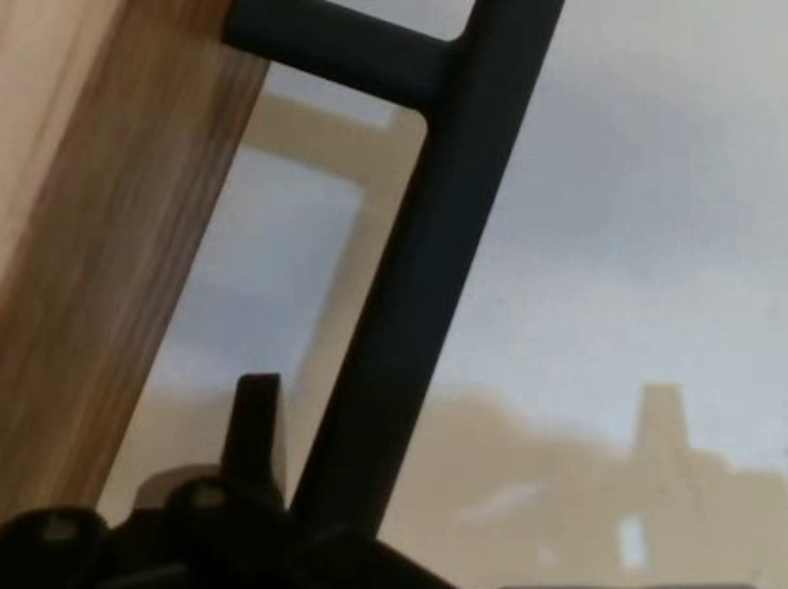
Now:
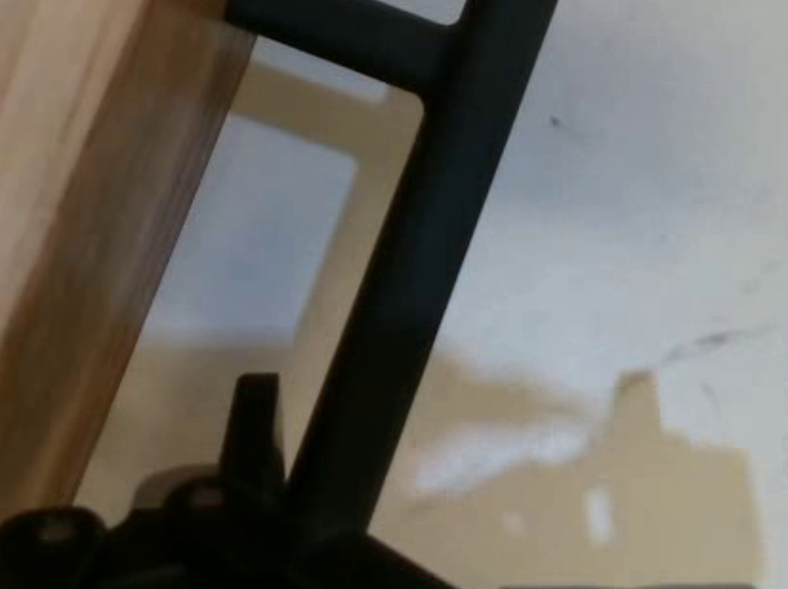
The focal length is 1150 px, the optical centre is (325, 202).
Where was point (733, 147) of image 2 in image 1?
out of view
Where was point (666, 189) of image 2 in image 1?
out of view
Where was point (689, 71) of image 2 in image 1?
out of view
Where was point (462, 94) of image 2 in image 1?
moved
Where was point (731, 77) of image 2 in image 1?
out of view
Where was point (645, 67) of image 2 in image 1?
out of view
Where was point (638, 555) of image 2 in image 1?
out of view
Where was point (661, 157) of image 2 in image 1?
out of view
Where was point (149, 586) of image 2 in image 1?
on the gripper
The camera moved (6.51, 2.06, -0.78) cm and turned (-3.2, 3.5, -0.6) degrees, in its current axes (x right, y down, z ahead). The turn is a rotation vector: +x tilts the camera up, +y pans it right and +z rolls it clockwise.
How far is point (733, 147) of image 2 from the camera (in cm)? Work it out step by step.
Same point in image 1: out of view, so can't triangulate
Depth by eye ≈ 26.8 cm
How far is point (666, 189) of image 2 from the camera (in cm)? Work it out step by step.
Same point in image 1: out of view, so can't triangulate
Depth by eye ≈ 26.7 cm
